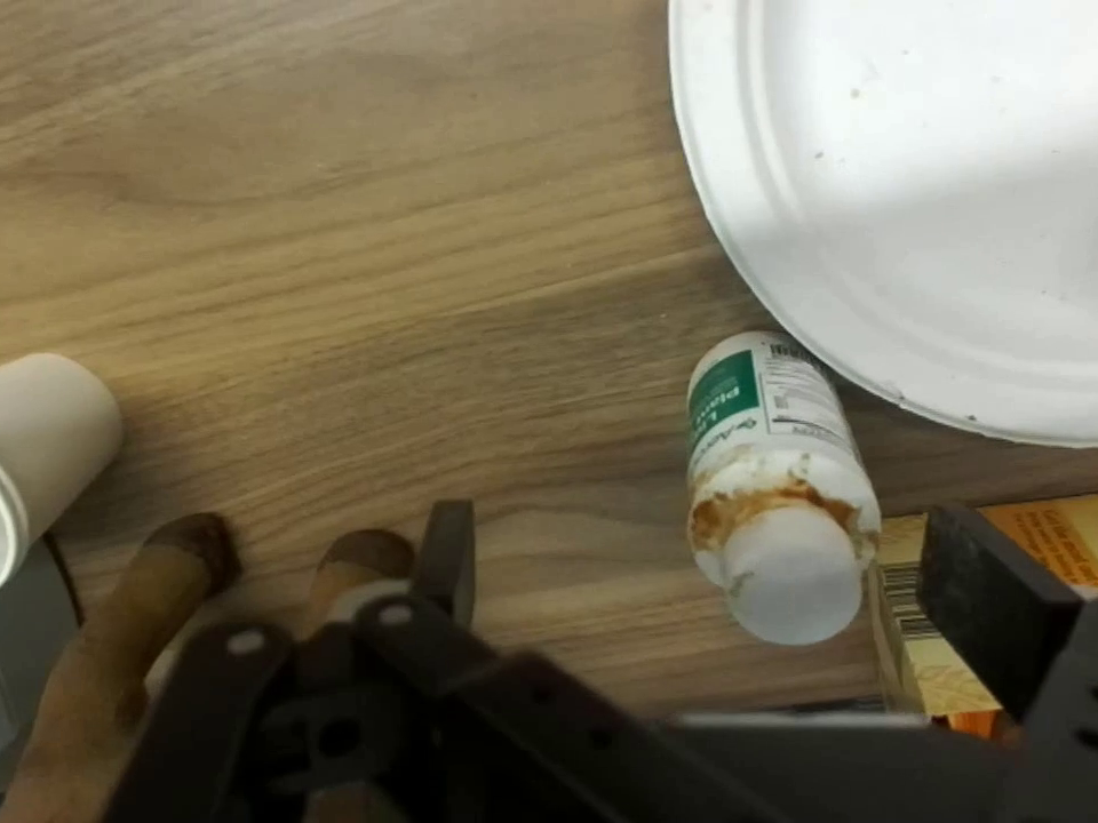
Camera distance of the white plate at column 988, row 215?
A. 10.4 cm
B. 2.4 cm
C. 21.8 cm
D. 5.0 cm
C. 21.8 cm
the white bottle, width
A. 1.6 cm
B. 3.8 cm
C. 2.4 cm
B. 3.8 cm
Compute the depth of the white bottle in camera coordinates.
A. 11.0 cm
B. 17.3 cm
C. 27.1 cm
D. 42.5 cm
B. 17.3 cm
